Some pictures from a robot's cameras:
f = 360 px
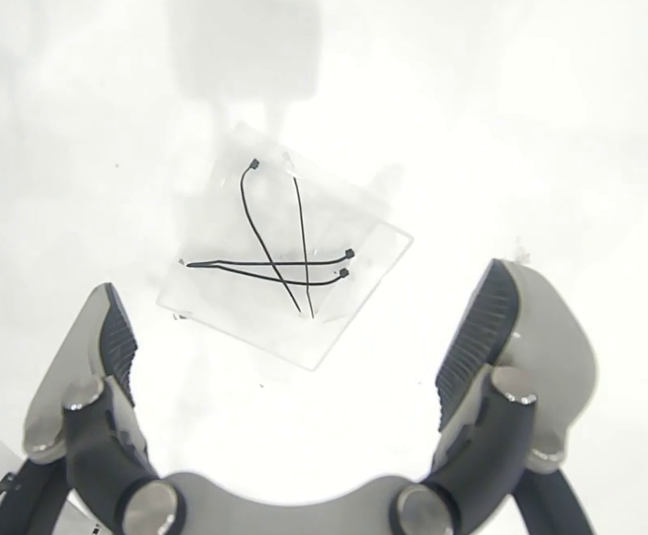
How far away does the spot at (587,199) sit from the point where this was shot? 20.2 centimeters
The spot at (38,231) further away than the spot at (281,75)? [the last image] yes
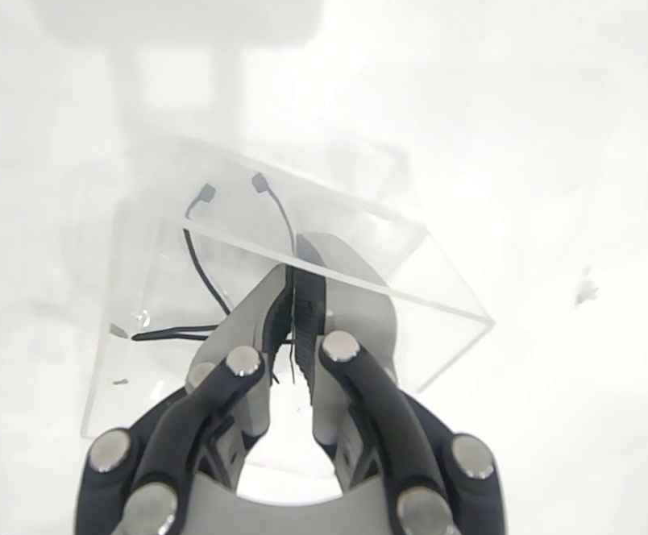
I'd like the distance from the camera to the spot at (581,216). 12.6 centimeters
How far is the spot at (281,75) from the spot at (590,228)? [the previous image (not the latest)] 18.3 centimeters
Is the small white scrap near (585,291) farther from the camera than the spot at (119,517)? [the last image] yes
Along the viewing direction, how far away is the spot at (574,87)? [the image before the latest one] 17.6 centimeters
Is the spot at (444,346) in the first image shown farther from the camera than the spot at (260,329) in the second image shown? yes
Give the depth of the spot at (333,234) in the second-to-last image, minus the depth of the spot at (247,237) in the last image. 8.9 centimeters
